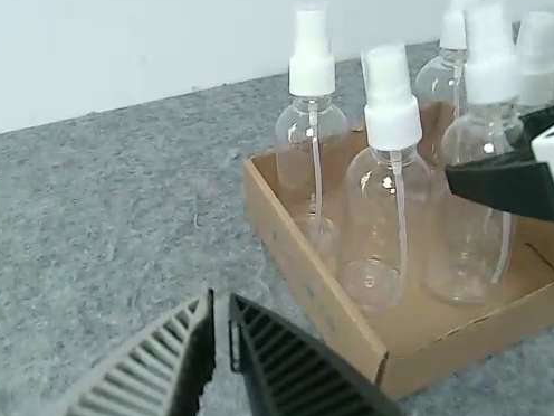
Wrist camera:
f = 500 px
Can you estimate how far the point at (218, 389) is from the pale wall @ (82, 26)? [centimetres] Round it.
31

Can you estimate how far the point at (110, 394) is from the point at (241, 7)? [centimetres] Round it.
41

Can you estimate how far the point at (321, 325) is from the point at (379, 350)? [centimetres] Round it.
6

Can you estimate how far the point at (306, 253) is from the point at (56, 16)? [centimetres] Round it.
29

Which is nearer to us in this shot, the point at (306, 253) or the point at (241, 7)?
point at (306, 253)

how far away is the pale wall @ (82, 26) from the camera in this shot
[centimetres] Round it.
41

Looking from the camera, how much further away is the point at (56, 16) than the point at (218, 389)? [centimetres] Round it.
15

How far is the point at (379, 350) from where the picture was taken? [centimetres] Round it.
20

